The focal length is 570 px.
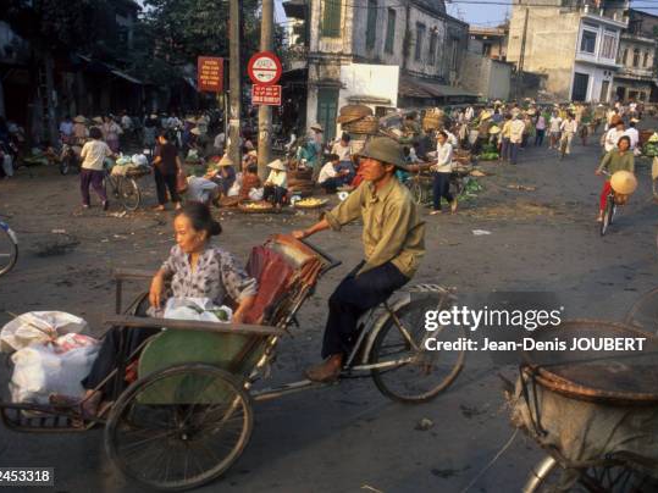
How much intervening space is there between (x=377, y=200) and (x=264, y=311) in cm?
108

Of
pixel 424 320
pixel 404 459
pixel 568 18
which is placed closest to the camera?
pixel 404 459

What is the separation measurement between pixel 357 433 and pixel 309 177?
955 cm

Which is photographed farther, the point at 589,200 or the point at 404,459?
the point at 589,200

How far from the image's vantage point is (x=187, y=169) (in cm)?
1741

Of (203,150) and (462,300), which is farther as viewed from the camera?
(203,150)

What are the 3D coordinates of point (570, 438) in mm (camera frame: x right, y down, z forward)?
(901, 717, 2115)

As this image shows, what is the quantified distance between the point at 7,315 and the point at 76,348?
2.71m

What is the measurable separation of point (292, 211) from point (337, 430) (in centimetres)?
766

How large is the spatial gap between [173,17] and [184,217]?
26034mm

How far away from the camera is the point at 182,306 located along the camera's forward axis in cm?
315

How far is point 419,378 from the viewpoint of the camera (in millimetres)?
4355

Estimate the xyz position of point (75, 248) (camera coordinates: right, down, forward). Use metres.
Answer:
(-3.49, 0.03, 7.97)

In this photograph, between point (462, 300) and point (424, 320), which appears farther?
point (462, 300)

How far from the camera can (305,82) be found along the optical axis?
23.7 m

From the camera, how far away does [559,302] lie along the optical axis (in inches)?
247

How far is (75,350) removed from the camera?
3.22 m

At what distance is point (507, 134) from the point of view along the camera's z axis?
64.2 feet

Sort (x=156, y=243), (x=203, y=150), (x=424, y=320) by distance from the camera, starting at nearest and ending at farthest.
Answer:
1. (x=424, y=320)
2. (x=156, y=243)
3. (x=203, y=150)

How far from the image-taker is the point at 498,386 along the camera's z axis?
442cm

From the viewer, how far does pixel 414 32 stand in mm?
29136

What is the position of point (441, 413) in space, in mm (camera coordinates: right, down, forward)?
(786, 1166, 3993)

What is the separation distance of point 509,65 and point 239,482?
1635 inches
